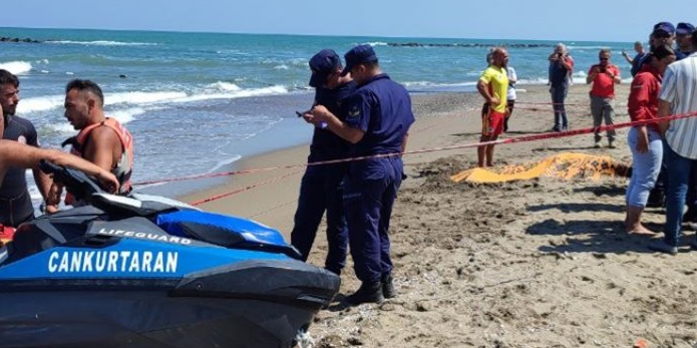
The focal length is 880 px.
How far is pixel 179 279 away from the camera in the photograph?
3.63 metres

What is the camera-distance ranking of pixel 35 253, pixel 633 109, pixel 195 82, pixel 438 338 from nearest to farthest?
pixel 35 253 → pixel 438 338 → pixel 633 109 → pixel 195 82

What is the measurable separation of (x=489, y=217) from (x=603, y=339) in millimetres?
3215

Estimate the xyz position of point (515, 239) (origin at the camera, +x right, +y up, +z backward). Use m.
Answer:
(1.35, -0.52, -7.18)

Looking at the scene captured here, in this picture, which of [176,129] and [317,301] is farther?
[176,129]

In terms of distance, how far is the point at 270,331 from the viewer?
3932 millimetres

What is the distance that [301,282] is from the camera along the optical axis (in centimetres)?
390

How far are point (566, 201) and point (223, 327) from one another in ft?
18.3

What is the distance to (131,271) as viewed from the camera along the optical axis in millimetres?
3650

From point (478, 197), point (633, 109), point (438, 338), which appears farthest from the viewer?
point (478, 197)

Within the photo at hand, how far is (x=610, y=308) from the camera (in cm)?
545

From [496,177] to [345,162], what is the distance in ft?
15.3

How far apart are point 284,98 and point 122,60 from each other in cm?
2593

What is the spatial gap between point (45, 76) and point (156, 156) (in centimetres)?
2466

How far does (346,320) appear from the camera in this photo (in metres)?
5.25

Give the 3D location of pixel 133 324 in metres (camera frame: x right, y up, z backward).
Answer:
(-0.90, -0.63, -3.65)

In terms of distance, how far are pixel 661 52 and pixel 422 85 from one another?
99.5ft

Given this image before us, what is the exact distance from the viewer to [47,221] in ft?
12.9

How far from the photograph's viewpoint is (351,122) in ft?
17.5

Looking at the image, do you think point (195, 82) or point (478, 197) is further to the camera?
point (195, 82)

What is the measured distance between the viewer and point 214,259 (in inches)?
147

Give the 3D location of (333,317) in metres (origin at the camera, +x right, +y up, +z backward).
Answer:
(-0.09, -0.87, -5.34)

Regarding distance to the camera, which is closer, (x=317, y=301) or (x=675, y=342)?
(x=317, y=301)
